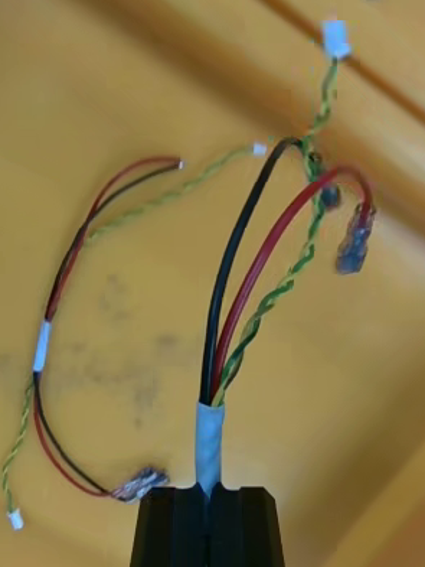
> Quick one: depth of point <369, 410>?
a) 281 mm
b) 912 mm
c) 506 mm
a
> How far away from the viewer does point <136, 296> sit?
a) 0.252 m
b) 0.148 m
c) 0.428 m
a
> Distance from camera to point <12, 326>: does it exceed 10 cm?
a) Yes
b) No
a
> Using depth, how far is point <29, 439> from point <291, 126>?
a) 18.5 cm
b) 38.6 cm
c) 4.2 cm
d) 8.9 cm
a
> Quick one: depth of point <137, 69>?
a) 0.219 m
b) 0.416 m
a
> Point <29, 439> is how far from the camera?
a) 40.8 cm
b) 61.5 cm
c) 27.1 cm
c
